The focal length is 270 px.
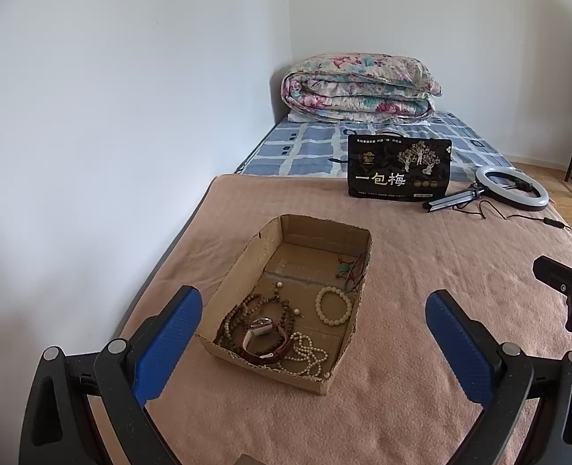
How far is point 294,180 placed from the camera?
69.1 centimetres

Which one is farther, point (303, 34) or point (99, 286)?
point (303, 34)

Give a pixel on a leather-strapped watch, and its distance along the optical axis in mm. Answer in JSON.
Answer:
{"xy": [265, 338], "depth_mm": 344}

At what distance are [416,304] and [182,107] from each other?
0.599m

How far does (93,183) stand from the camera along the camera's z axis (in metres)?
0.332

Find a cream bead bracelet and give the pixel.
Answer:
(334, 305)

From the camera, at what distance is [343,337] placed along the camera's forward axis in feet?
1.100

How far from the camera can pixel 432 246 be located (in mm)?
458

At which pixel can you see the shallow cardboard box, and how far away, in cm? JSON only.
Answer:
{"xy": [239, 269], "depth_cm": 39.1}

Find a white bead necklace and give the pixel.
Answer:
(305,356)

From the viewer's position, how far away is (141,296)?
444mm

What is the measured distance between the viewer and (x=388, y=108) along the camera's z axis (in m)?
1.089

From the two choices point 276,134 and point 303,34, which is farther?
point 303,34

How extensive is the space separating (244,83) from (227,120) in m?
0.196

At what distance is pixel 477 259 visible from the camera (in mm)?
412

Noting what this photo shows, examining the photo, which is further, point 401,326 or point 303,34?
point 303,34

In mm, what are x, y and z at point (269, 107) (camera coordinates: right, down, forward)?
(-81, -551, 1114)

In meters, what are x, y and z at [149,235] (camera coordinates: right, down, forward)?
(-0.261, 0.010, 0.473)

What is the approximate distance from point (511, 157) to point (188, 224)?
2.156 metres

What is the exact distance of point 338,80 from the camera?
1049 mm

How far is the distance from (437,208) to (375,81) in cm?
78.3
